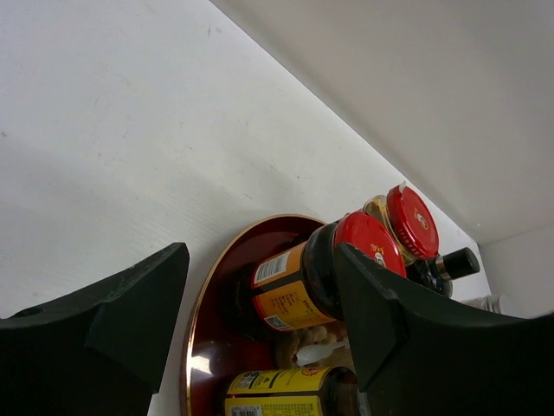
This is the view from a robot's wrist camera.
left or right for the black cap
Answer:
right
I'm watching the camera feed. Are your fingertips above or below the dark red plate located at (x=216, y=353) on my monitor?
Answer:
above
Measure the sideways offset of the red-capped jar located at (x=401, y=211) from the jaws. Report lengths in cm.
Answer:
right 11
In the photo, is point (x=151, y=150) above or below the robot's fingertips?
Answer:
above
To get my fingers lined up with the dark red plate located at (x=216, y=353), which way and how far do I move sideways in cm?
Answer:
left 4
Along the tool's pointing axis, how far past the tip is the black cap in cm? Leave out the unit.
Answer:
8
